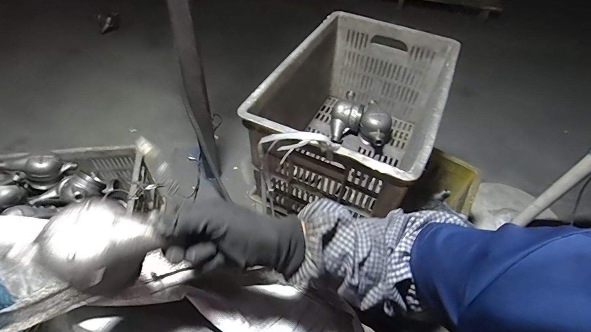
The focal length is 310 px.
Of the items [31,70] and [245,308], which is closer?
[245,308]

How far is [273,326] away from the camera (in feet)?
1.384

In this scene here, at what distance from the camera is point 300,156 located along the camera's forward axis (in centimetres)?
55.9

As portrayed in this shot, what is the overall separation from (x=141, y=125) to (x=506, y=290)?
4.845 feet

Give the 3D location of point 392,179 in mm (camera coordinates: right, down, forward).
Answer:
(147, 21, 476)

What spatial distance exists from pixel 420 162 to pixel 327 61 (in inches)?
20.15

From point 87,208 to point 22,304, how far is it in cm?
23.0

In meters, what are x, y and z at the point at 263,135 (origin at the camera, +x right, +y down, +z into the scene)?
(-0.056, -0.055, 0.555)

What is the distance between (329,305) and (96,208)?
352 mm

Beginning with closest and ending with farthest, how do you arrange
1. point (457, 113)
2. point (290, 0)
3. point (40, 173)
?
point (40, 173) < point (457, 113) < point (290, 0)

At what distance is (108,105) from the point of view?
5.111 ft

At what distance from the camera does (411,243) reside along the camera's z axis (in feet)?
1.152

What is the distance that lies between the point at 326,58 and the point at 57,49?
1682 mm

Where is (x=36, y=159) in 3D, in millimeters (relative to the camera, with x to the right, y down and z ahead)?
(-665, -17, 805)

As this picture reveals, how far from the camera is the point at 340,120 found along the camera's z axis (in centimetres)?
85.3

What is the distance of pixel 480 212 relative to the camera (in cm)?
109.2

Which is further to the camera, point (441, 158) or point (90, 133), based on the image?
point (90, 133)

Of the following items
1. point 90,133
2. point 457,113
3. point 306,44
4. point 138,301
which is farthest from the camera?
point 457,113

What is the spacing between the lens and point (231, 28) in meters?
1.696

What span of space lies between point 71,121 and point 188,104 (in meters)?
1.017

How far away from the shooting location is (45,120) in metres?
1.538

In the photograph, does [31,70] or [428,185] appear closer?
[428,185]

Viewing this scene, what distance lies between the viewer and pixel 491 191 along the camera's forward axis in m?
1.153
